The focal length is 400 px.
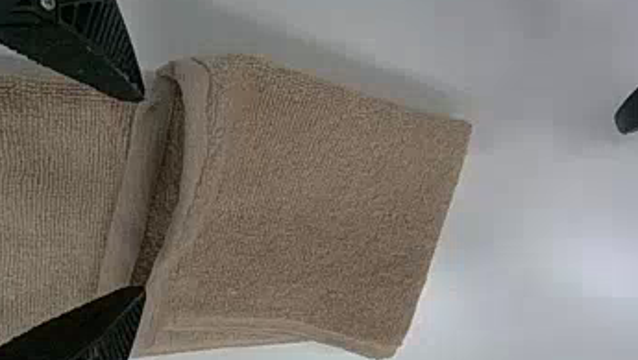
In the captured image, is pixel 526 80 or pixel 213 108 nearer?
pixel 213 108

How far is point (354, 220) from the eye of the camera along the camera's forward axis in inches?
9.73

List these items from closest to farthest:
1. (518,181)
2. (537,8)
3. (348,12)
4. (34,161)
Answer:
(34,161), (348,12), (537,8), (518,181)

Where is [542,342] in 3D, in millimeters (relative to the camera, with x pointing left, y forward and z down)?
(-217, 394, 159)

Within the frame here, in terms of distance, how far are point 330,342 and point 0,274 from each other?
0.633 feet

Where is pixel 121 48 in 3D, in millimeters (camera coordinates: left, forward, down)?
(74, 147, -49)

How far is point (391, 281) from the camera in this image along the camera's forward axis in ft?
0.855

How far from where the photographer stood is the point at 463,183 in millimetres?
291

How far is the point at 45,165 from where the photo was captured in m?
0.189

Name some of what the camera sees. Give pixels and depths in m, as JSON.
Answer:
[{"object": "brown towel", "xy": [319, 194], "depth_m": 0.235}]

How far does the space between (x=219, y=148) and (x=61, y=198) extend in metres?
0.084

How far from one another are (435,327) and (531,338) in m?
0.120

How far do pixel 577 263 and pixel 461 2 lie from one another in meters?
0.265

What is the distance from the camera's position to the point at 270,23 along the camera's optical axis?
210 mm

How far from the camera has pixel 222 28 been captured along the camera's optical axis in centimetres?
20.3

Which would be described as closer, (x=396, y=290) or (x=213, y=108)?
(x=213, y=108)

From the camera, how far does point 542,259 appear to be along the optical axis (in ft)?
1.147

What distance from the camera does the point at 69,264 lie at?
20.5 cm
